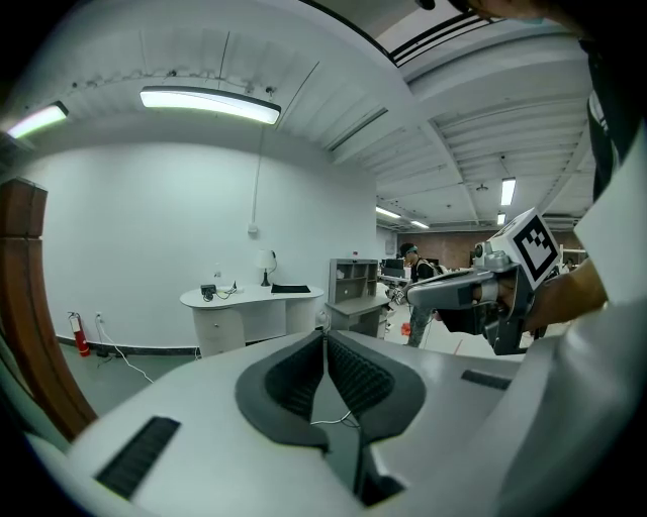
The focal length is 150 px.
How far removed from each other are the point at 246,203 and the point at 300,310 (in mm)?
1171

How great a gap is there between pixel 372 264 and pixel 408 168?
67.59 inches

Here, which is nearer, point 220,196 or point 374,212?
point 220,196

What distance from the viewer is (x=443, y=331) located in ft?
7.462

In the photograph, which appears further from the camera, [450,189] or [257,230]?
[450,189]

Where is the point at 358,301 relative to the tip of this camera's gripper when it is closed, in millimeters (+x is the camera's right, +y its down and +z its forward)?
(485, 555, 1974)

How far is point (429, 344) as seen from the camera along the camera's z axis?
1962 mm

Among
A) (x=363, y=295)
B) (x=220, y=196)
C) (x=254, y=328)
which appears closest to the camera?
(x=220, y=196)

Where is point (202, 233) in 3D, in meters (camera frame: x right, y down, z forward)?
(-1.121, -0.232, 1.190)

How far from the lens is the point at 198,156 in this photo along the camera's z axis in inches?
42.14

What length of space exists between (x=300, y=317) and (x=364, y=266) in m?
1.316

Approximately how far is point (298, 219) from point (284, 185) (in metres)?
0.425

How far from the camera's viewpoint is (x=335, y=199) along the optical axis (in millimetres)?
1983

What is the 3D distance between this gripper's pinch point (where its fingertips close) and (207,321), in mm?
1145

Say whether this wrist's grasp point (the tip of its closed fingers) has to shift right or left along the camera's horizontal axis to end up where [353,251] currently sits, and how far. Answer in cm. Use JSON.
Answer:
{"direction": "right", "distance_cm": 41.4}

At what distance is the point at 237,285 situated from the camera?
54.73 inches

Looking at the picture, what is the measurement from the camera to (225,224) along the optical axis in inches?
51.28

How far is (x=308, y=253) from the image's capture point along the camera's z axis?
1817mm

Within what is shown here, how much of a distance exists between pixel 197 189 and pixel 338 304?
203.9 centimetres

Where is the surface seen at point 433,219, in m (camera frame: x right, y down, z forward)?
(3.815, -1.363, 4.558)

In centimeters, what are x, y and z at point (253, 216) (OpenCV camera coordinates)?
(-71.5, -42.9, 144.1)

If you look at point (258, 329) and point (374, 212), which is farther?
point (374, 212)

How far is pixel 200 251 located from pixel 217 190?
0.612 meters

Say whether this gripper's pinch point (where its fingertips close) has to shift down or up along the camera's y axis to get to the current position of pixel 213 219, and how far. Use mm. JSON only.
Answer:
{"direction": "up", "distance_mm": 423}

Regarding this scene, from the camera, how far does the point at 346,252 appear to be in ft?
7.032

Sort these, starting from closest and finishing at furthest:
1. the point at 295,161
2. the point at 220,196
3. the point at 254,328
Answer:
the point at 220,196
the point at 254,328
the point at 295,161

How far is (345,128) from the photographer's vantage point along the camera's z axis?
57.33 inches
